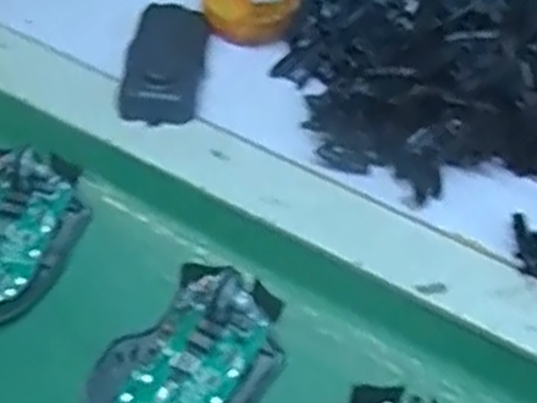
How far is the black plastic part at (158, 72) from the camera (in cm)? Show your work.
Edges: (177, 4), (153, 125)
Real span: about 8.3 cm
Apparent span = sqrt((177 - 153)^2 + (125 - 4)^2) = 123 px
Focal length: about 890 px
Depth = focal length * real span / apparent span = 890 * 8.3 / 123 = 60.1 cm
